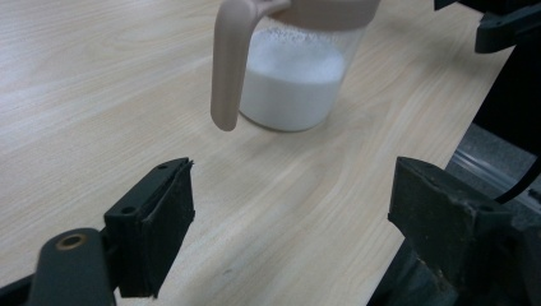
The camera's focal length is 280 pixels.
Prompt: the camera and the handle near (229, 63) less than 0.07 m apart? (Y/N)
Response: N.

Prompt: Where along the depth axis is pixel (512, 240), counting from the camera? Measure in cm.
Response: Its depth is about 6.2 cm.

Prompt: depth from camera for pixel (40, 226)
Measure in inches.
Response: 5.3 in from the camera.

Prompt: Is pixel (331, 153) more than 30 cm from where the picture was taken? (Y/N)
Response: N.

